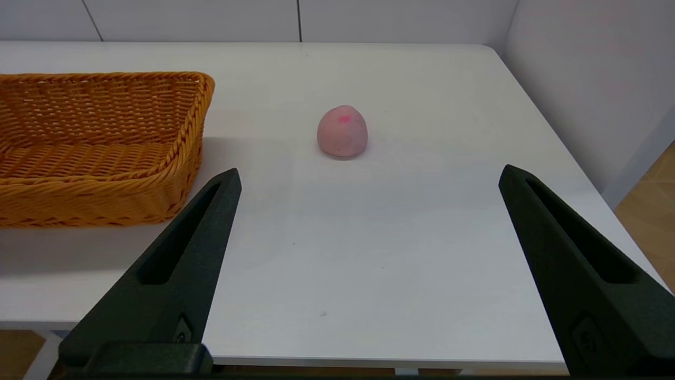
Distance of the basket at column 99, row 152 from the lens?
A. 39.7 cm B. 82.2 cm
A
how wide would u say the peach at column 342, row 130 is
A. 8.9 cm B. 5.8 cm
B
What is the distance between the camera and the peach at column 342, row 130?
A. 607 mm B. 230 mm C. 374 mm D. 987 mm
C
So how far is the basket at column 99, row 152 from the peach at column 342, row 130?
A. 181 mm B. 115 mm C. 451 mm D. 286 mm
D
